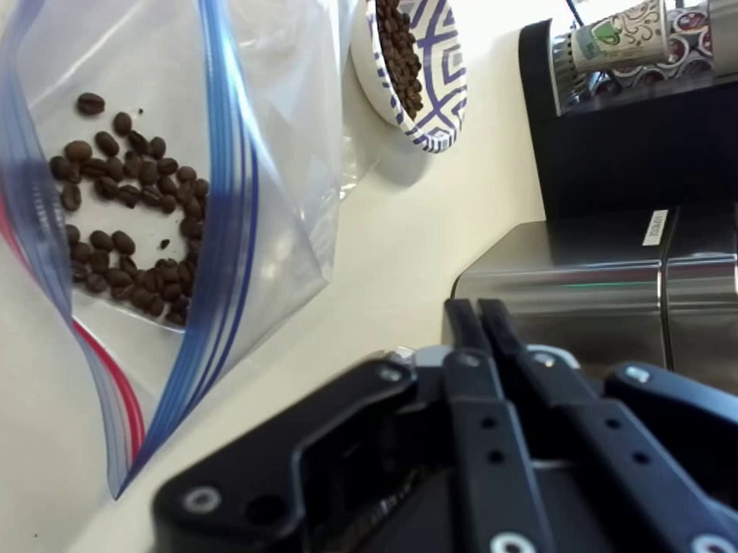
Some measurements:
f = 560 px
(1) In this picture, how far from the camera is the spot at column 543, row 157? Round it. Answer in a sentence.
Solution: The camera is 29 in from the spot at column 543, row 157.
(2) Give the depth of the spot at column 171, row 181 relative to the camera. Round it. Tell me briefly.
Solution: 10 in or so.
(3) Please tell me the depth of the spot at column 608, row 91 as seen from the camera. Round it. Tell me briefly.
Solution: 33 in.
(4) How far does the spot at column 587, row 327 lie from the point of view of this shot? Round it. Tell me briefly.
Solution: About 17 in from the camera.
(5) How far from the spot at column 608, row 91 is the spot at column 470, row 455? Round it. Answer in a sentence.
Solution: My estimate is 34 in.
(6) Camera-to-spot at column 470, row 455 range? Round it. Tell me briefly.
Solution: Estimated at 3 in.
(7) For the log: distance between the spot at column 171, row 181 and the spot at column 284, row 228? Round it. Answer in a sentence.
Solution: My estimate is 4 in.
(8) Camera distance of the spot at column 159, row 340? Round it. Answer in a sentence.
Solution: Its depth is about 10 in.
